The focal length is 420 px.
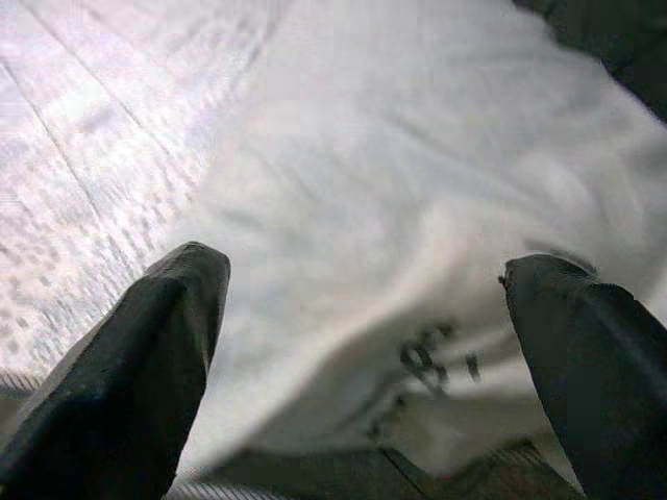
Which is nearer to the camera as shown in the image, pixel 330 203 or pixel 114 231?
pixel 330 203

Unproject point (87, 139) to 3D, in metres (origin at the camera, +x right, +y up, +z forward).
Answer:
(-0.304, 0.135, 0.518)

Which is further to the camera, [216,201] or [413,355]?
[216,201]

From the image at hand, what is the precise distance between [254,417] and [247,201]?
10.1cm

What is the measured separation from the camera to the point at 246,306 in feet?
0.63

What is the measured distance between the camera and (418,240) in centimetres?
18.2

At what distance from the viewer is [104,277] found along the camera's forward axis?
0.36 meters

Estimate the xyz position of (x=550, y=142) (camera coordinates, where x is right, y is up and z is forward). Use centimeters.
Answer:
(10.8, 5.4, 21.6)

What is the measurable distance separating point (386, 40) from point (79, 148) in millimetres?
408

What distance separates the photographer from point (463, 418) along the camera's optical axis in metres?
0.19

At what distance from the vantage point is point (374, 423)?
202 millimetres

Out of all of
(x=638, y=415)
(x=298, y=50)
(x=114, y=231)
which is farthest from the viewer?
(x=114, y=231)

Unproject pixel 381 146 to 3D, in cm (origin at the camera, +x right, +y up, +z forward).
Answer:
(2.3, 5.1, 21.2)

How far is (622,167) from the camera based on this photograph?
20.9 centimetres

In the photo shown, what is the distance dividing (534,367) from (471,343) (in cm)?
8.4

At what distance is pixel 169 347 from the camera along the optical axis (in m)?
0.07

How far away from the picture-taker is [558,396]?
8.3 centimetres

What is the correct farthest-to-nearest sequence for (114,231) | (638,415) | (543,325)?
(114,231), (543,325), (638,415)

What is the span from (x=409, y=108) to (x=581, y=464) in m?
0.19

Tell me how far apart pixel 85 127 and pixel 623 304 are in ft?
2.02

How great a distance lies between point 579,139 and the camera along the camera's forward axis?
0.22 meters

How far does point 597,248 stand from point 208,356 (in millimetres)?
164

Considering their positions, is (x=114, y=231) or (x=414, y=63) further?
(x=114, y=231)
